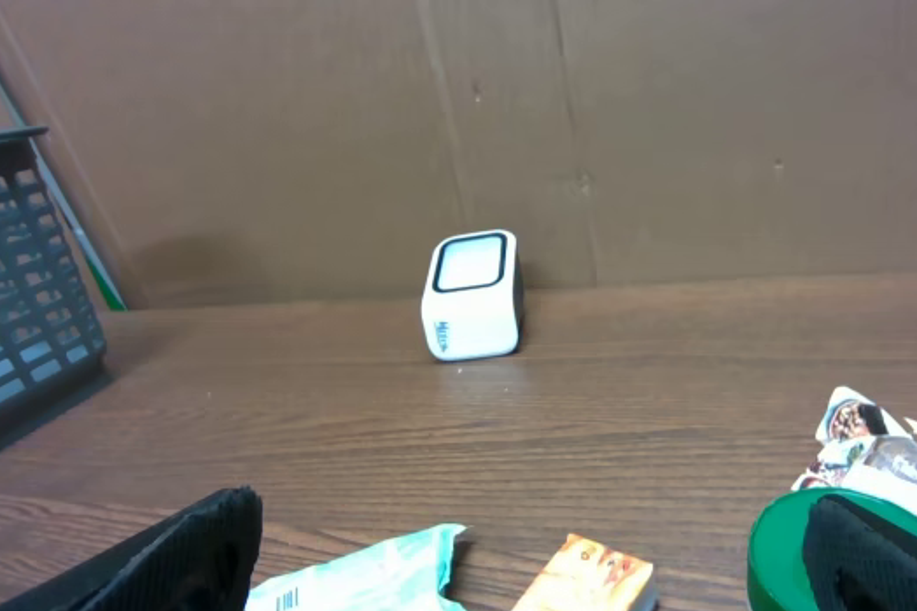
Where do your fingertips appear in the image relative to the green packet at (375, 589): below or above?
Above.
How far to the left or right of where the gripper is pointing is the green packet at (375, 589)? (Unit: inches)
Left by 3.3 in.
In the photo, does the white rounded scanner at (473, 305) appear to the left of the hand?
Yes.
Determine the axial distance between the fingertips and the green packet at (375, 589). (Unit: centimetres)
13.5 cm.
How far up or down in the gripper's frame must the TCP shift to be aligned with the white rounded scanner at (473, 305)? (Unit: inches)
Down by 5.6 in.
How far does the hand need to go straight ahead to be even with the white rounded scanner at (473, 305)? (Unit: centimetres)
41.1 cm.
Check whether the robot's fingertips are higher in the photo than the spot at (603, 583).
Yes.
